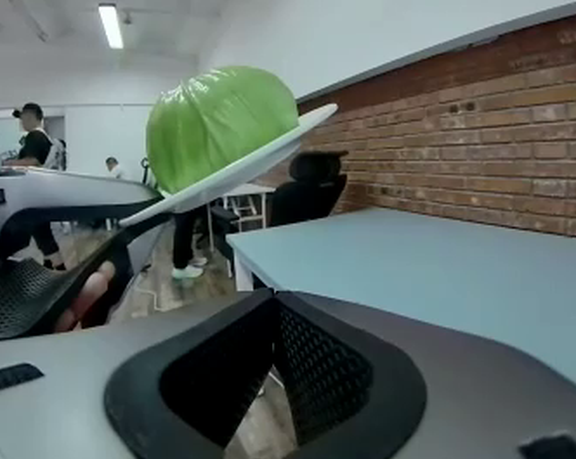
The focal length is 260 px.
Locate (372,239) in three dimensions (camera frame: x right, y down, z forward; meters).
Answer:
(0.271, 0.039, 0.846)

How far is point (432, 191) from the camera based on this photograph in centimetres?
101.2

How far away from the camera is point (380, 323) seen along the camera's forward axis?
0.09m

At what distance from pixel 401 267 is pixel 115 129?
15.112 feet

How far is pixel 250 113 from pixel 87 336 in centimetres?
10.9

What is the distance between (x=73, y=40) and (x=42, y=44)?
592 millimetres

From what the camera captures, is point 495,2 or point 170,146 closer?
point 170,146

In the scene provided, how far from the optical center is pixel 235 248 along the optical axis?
35.17 inches

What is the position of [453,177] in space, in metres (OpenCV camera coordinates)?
(0.646, -0.174, 0.916)

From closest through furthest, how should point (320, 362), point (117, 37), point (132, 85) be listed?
point (320, 362), point (117, 37), point (132, 85)

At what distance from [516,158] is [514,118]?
5.18 inches

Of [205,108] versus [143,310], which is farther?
[143,310]

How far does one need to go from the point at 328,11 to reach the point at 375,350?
1.56 meters

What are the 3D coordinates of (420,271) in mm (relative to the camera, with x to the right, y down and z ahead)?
(313, 108, 604)

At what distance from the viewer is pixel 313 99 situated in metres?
1.57

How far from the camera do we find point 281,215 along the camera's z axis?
1175mm

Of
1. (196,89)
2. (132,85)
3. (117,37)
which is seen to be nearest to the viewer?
(196,89)

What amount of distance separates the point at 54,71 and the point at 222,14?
10.180ft

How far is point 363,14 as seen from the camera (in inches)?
35.42

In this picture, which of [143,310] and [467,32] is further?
[143,310]

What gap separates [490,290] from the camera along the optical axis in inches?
18.59

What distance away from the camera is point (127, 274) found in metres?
0.13

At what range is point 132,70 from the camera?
3.40 meters
